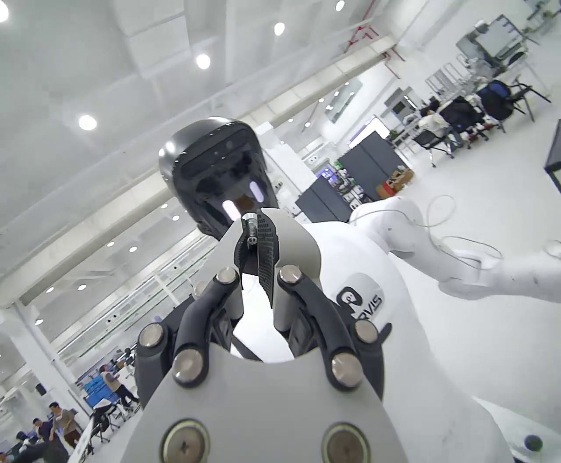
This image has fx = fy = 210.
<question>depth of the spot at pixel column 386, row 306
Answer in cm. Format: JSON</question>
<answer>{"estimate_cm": 28}</answer>
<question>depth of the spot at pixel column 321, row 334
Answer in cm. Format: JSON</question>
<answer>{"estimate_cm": 7}</answer>
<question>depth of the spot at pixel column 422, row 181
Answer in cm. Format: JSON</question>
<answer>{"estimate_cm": 388}</answer>
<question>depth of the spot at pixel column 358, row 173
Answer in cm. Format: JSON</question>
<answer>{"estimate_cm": 392}</answer>
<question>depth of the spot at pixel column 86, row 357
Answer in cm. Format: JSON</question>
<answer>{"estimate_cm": 503}</answer>
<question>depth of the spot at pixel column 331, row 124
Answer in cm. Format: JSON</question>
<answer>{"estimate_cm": 626}</answer>
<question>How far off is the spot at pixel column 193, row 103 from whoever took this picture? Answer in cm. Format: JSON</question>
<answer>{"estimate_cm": 403}</answer>
